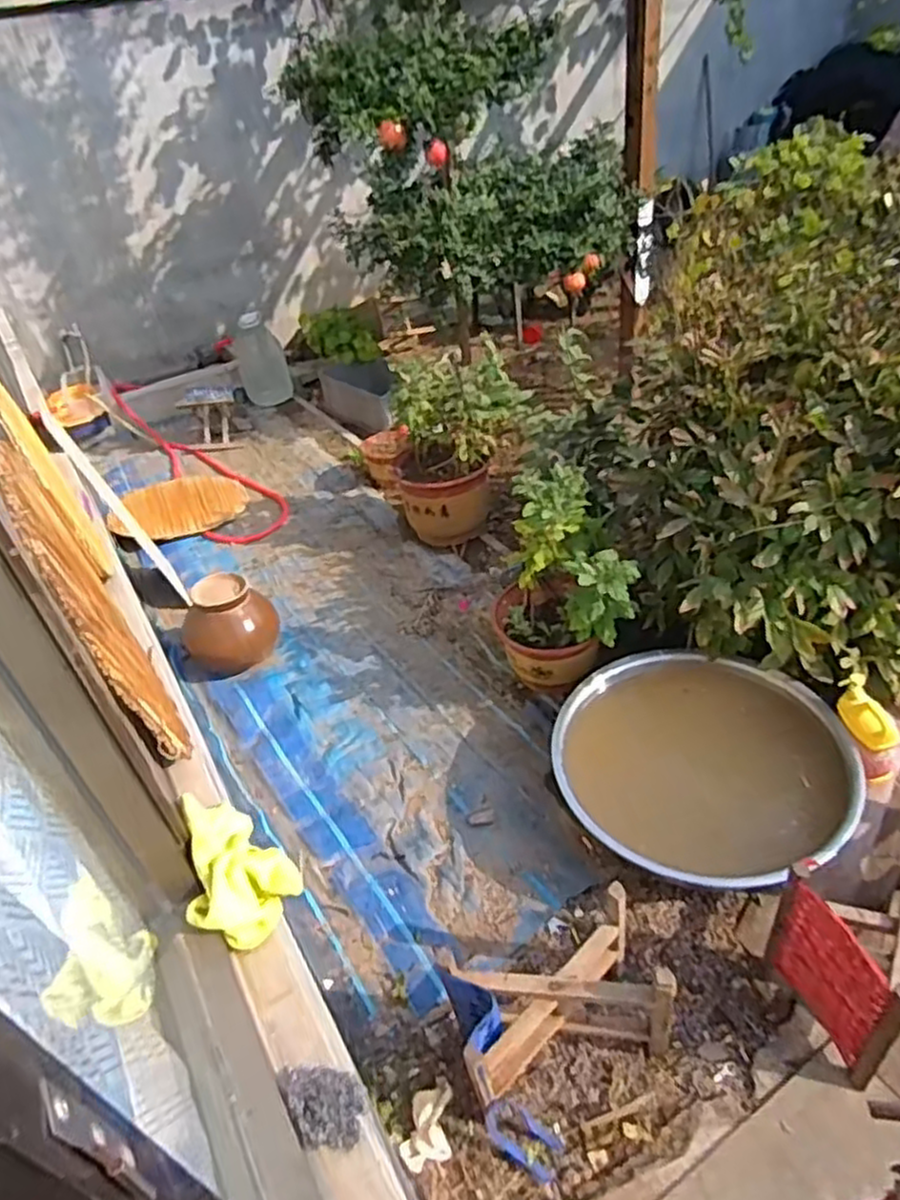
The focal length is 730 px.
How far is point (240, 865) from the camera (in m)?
0.900
